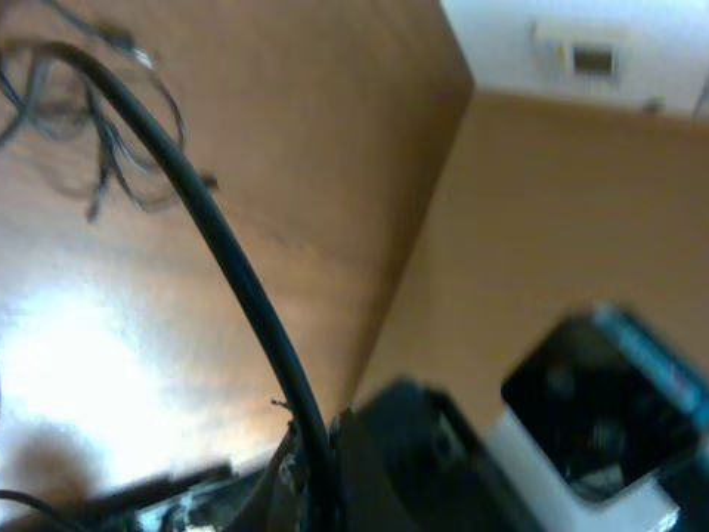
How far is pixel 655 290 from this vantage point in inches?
30.92

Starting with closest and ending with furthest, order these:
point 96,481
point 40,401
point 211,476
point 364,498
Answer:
point 364,498 < point 40,401 < point 96,481 < point 211,476

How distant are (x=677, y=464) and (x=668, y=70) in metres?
0.75

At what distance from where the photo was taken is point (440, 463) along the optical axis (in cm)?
15.8

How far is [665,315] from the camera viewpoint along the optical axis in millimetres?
774

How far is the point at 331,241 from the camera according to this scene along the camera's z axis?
2.281 ft

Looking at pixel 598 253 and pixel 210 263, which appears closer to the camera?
pixel 210 263

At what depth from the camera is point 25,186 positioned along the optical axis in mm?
321

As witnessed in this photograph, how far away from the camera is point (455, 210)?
947 millimetres

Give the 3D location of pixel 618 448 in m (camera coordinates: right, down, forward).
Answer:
(0.070, 0.049, 0.129)

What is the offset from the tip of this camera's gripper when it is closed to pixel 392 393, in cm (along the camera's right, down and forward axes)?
(1.7, 0.8, 6.2)

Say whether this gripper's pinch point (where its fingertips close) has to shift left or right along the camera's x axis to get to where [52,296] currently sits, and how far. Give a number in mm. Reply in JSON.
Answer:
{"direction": "left", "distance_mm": 232}

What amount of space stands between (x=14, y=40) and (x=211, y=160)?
188mm

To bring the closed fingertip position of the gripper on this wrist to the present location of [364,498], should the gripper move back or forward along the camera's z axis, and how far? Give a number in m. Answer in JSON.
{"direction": "back", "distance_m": 0.033}

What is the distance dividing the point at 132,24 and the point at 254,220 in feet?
0.77

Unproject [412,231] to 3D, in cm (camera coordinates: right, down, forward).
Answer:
(11.2, -6.7, 93.8)

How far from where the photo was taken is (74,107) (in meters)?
0.33

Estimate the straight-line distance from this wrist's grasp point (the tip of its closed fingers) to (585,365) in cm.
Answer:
8.2

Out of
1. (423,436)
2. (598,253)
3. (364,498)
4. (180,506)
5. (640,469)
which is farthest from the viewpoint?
(598,253)

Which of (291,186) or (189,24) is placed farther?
(291,186)

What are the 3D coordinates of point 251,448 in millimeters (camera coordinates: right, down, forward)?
(-152, 270, 702)

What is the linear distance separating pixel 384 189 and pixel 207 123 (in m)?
0.39

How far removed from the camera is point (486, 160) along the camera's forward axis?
0.94 m

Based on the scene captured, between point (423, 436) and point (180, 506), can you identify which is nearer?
point (423, 436)

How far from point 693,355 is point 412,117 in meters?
0.57

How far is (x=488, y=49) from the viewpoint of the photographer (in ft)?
2.67

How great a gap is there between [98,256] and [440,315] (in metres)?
0.67
